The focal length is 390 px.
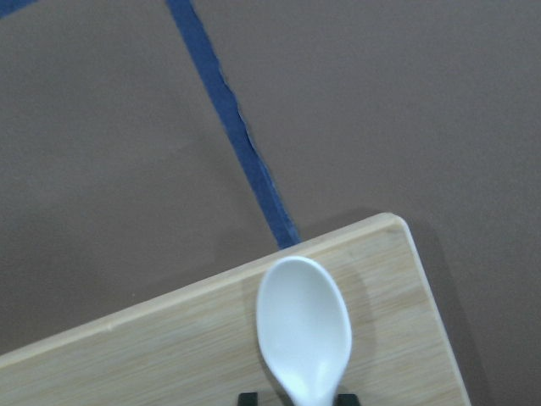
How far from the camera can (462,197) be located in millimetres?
162

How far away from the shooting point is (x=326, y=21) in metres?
0.16

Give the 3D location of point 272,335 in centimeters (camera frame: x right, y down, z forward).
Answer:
(0.1, 4.9, 14.5)

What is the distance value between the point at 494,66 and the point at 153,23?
5.40 inches

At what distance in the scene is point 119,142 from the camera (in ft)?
0.53

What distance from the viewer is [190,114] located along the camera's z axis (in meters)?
0.16

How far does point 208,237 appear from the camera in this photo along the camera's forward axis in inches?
6.41

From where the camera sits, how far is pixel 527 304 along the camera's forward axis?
0.17 meters

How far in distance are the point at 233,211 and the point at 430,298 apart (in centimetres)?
8.4

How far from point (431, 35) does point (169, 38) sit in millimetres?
104

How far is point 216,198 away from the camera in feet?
0.53

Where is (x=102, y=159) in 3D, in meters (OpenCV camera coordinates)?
(-0.069, -0.018, 0.161)

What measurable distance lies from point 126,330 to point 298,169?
92mm

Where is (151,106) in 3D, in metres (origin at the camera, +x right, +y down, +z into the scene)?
(-0.048, -0.039, 0.159)

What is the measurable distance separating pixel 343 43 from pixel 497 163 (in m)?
0.08

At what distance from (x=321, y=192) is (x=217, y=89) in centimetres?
5.9

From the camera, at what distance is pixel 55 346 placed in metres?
0.15

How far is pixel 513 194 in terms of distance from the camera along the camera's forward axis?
0.529ft

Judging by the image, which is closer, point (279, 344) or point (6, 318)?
point (279, 344)
